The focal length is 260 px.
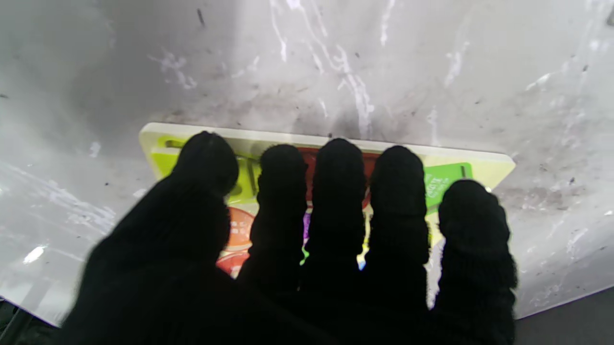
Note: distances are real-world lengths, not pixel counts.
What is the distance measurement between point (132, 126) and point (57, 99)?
0.03 metres

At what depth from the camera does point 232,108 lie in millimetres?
108

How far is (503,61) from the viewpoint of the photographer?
98 mm

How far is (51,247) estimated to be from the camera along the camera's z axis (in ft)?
0.62

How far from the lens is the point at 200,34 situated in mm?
86

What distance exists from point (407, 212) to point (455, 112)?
0.172 feet

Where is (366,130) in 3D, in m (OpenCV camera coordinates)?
(0.026, -0.018, 0.120)

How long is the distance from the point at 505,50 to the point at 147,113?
141 millimetres

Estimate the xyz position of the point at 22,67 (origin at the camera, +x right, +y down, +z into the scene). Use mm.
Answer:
(-102, -36, 91)

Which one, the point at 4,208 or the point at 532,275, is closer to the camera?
the point at 4,208

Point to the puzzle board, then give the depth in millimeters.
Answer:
(485, 163), 136 millimeters

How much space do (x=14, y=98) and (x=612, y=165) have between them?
306mm

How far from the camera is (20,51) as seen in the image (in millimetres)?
87

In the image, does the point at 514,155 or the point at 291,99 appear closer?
the point at 291,99

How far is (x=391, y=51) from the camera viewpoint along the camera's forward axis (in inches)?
3.67

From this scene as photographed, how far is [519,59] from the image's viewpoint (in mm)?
98

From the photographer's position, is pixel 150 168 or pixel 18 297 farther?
pixel 18 297

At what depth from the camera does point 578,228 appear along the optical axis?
218mm
